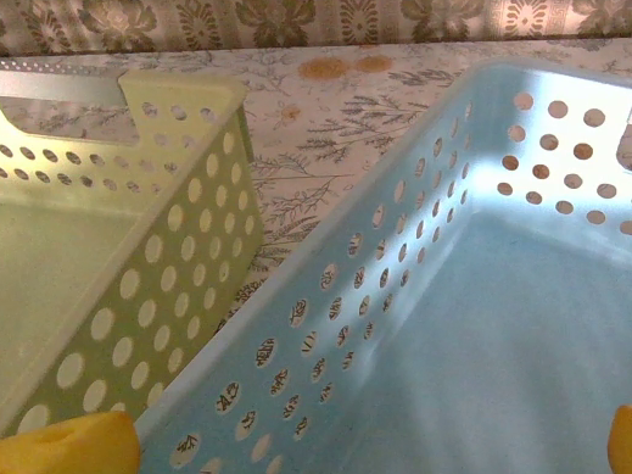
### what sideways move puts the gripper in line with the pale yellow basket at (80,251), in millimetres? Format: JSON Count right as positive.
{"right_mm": -150}

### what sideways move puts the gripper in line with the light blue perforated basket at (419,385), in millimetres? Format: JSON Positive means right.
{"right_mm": 20}

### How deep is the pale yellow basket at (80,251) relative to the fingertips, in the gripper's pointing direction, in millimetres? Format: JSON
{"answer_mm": 156}

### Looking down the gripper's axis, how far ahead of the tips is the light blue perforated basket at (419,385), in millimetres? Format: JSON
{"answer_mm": 78}

